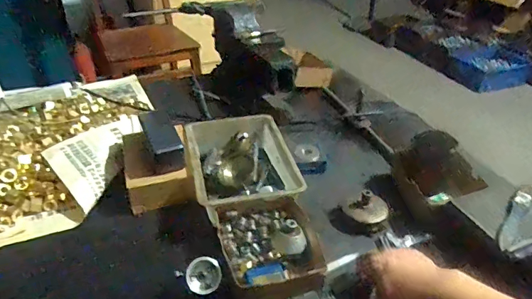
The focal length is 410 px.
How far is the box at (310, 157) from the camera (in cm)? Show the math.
Edge pixels: (294, 158), (325, 158)
True span: about 6.2 cm
Span in pixels = 325 - 294 = 31 px
Depth = focal length * true span / span in pixels = 410 * 6.2 / 31 = 82.0 cm
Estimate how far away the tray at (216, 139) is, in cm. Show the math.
Edge pixels: (194, 191), (295, 160)
True span: about 19.0 cm
Span in pixels = sqrt((295 - 194)^2 + (191 - 160)^2) = 106 px
Depth = focal length * true span / span in pixels = 410 * 19.0 / 106 = 73.5 cm
